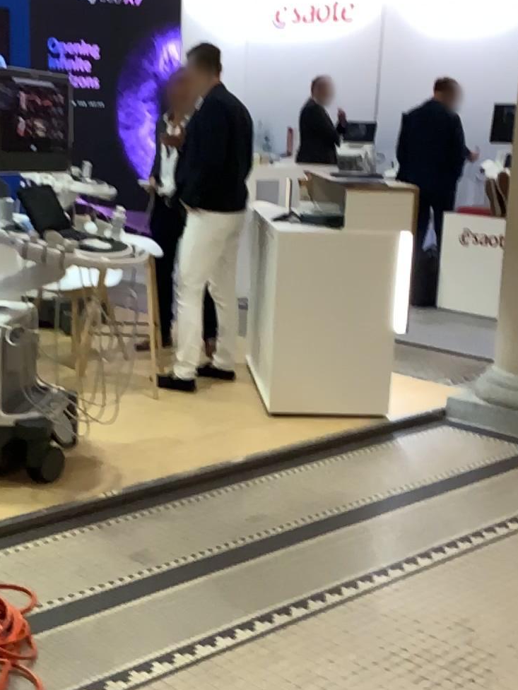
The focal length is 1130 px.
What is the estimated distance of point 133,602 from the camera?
3482mm

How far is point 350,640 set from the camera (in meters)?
3.30

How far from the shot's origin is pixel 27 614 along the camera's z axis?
11.0 feet

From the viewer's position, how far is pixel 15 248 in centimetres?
441

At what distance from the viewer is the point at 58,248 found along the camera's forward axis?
179 inches

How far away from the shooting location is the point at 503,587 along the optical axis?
3715 mm

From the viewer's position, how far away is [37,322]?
4.62m

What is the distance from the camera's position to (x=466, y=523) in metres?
4.27
